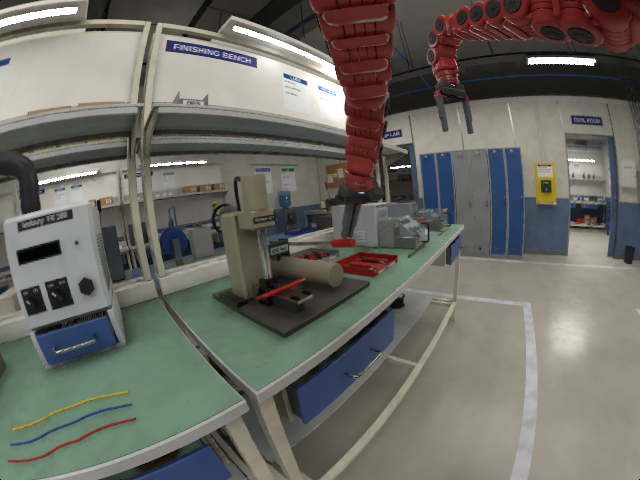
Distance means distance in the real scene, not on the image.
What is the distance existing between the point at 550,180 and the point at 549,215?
1.967 ft

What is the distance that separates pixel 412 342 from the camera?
1.67m

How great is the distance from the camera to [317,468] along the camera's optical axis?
742 mm

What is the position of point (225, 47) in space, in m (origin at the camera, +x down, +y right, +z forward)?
(-0.952, -0.467, 0.857)

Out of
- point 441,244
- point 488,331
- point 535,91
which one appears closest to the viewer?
point 441,244

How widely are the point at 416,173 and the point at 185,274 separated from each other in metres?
4.53

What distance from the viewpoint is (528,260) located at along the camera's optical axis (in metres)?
2.85

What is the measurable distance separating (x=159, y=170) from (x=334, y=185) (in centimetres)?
391.7

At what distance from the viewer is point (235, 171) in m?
4.34

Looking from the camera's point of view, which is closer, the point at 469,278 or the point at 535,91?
the point at 469,278

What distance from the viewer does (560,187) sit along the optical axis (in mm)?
2526

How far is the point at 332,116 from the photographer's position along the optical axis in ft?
4.84

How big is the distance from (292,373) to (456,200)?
4048 mm

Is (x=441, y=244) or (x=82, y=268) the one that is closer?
(x=82, y=268)

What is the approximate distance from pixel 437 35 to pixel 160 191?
4.11m

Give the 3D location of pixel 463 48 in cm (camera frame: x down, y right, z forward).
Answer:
(-391.8, 293.6, 318.5)

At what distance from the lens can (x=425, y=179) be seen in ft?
12.64

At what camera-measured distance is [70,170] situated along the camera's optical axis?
6.798ft

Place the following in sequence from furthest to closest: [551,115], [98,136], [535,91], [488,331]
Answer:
1. [535,91]
2. [551,115]
3. [488,331]
4. [98,136]

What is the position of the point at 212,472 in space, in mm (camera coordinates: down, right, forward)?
(409, -189, 250)

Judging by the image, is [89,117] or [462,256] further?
[462,256]

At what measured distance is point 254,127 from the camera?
3.103 ft

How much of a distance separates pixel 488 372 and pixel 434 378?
38.3 cm
